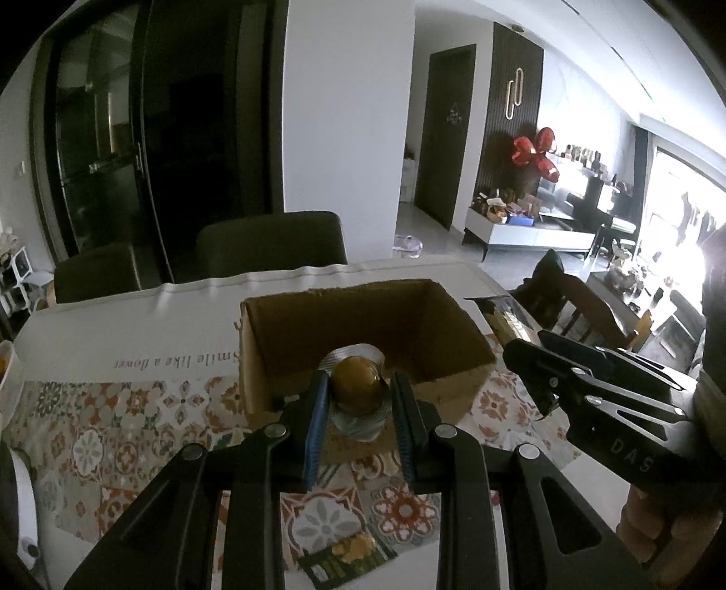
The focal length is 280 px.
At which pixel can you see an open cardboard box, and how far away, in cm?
(427, 318), 36.8 cm

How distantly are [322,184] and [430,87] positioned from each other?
2.647 meters

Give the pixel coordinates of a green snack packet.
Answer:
[350,556]

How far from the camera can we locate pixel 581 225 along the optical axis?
2722mm

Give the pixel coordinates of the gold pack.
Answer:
(504, 318)

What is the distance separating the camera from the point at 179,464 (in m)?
0.054

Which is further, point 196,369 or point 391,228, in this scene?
point 391,228

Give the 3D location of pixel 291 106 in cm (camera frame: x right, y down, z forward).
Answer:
(-31.0, -83.8, 99.8)

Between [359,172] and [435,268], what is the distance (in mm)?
835

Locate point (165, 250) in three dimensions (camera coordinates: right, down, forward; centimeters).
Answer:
(-113.7, -27.4, 130.4)

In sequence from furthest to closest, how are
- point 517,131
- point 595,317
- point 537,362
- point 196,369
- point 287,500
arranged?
point 517,131 → point 595,317 → point 196,369 → point 287,500 → point 537,362

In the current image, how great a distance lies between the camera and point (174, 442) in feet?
0.894

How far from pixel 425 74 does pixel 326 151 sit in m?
2.679

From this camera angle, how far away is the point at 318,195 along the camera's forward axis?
1.296m

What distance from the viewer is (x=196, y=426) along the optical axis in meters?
0.301

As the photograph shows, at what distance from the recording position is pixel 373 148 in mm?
1226

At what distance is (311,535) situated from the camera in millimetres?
211

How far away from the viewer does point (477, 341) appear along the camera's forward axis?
10.63 inches

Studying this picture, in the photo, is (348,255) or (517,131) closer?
(348,255)
